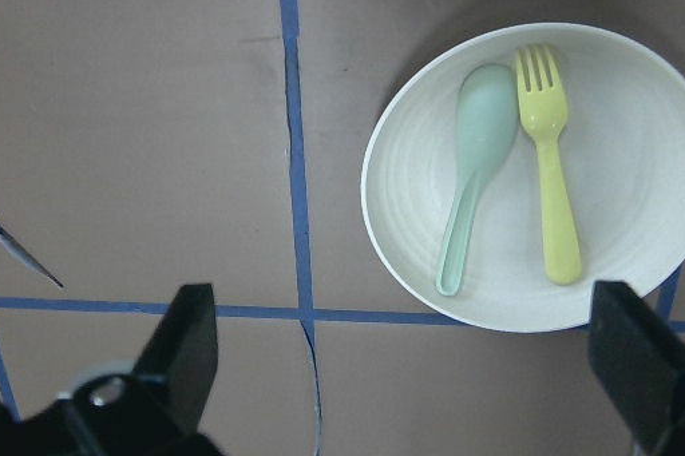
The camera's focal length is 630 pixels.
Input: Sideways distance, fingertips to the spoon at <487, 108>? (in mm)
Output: Right: 52 mm.
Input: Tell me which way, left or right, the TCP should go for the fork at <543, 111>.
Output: Right.
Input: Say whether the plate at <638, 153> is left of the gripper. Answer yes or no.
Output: No.
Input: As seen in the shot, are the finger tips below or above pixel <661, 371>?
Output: Above.
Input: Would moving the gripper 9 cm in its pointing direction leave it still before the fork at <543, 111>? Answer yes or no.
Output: Yes.
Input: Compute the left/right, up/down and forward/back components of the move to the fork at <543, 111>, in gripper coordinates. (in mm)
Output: Right: 81 mm, then up: 20 mm, then forward: 174 mm.
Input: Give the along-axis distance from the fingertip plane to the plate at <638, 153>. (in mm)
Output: 186 mm.
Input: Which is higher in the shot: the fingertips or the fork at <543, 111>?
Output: The fork at <543, 111>.
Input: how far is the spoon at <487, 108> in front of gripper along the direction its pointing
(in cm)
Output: 17.3 cm.
